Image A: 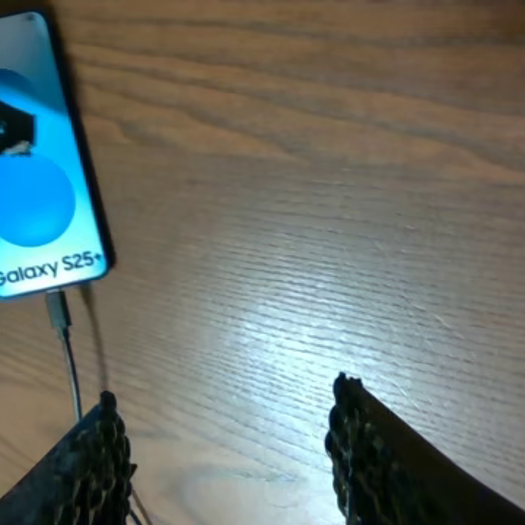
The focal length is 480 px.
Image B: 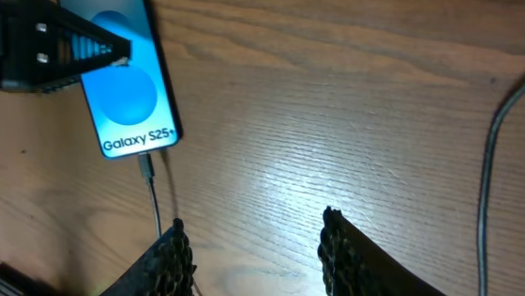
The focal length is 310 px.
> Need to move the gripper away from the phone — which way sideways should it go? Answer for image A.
right
